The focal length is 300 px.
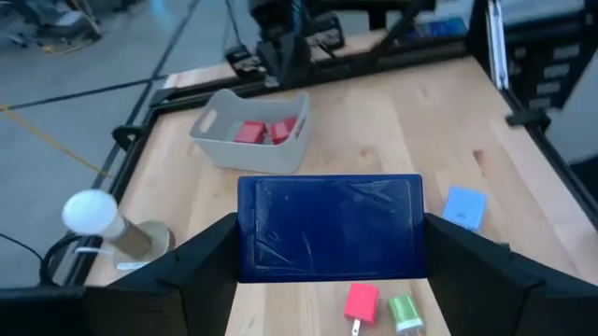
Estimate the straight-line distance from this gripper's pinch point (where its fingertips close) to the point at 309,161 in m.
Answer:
0.436

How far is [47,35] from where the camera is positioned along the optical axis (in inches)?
145.99

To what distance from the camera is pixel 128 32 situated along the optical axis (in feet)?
11.648

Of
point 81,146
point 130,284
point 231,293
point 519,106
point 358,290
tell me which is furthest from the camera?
point 81,146

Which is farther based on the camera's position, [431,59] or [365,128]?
[431,59]

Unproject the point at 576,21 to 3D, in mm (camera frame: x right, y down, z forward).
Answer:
(551, -302, 603)

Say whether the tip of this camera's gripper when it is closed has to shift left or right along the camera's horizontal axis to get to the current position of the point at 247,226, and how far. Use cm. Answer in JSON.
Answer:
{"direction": "left", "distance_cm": 2.7}

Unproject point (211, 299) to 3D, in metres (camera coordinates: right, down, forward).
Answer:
(-0.023, 0.033, 0.077)

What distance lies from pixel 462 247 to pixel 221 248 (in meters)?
0.064

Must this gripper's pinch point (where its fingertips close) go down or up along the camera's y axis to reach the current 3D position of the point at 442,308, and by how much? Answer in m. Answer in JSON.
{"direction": "down", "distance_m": 0.022}

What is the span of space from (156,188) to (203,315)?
57.1 cm

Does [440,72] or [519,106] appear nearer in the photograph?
[519,106]

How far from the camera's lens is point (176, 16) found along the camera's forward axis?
3517 mm

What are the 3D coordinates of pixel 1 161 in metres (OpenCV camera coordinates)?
(-2.326, -0.078, 2.324)

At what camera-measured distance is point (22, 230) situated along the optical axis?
1.788 meters

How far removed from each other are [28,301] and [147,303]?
0.018m

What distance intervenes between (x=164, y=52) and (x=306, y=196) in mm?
3352

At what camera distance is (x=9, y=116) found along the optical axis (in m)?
2.693

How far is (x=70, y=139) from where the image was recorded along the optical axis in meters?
2.328

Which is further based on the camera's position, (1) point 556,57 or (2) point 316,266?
(1) point 556,57

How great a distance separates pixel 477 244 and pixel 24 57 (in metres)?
5.225

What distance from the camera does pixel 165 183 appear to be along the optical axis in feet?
1.916

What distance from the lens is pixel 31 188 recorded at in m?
2.032

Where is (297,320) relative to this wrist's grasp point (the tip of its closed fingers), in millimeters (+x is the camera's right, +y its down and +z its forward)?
(-15, 169, 268)

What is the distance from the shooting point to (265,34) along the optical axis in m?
0.450

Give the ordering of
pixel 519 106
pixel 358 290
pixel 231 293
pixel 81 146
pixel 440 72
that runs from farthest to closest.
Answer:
pixel 81 146
pixel 440 72
pixel 519 106
pixel 358 290
pixel 231 293

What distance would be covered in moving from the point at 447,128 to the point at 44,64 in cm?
449.6
